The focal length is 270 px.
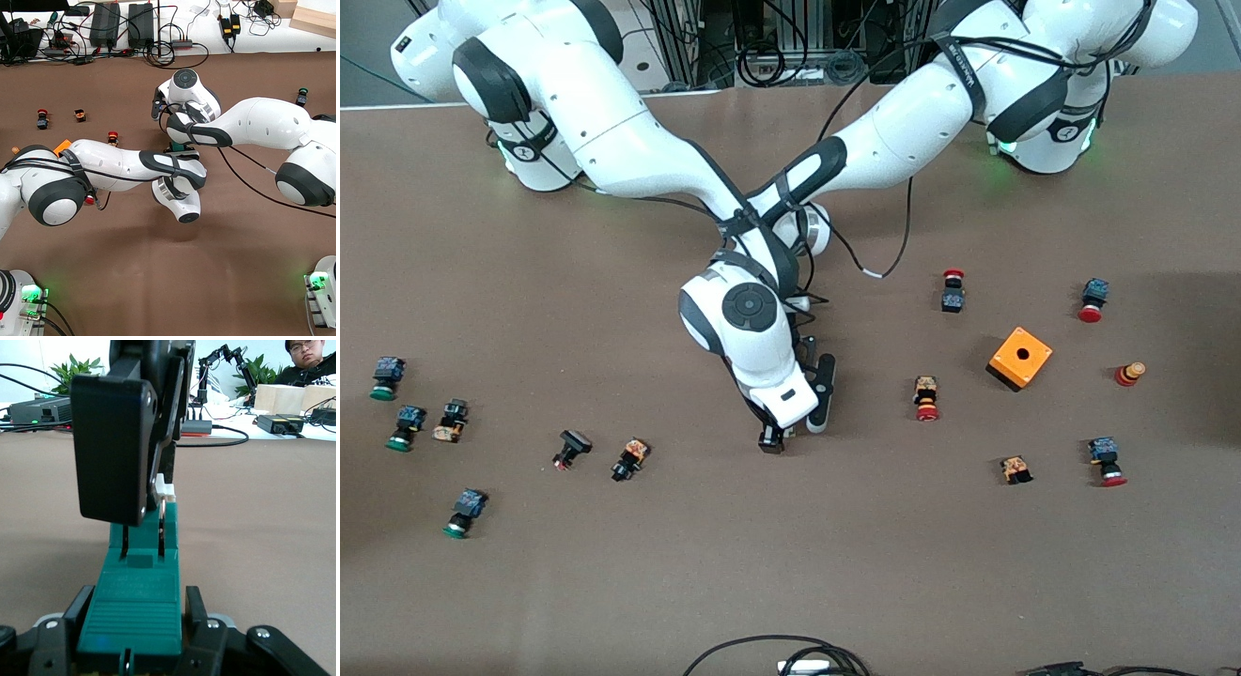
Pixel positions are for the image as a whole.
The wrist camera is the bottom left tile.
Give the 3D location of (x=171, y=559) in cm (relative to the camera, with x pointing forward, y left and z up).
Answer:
(15.6, -0.2, -3.0)

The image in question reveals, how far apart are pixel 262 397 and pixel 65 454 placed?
32.94 inches

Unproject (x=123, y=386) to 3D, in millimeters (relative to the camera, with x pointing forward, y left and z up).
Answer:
(104, 17, 46)

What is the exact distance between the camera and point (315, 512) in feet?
0.930

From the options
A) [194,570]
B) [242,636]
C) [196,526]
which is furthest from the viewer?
[196,526]

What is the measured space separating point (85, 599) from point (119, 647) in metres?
0.040

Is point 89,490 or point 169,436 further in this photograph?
point 169,436

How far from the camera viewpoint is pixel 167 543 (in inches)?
6.43

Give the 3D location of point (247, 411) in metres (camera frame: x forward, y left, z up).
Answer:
(0.998, -0.293, 0.355)

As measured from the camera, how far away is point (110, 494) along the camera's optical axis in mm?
126

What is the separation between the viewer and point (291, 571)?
19.8cm

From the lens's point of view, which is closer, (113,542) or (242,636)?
(242,636)

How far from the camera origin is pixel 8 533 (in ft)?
0.773

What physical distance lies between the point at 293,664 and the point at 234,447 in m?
0.466

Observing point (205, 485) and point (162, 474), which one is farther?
point (205, 485)

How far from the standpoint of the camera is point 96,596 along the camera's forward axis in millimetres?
130

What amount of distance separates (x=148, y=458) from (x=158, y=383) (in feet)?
0.118

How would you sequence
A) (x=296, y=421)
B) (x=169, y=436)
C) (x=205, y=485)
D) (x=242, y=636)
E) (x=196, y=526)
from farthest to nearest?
(x=296, y=421)
(x=205, y=485)
(x=196, y=526)
(x=169, y=436)
(x=242, y=636)

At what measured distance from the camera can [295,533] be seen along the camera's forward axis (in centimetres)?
24.7

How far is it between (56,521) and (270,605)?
0.647 feet

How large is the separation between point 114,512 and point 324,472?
37.2cm

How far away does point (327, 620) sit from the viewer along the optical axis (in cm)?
15.9

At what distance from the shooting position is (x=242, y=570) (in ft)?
0.649
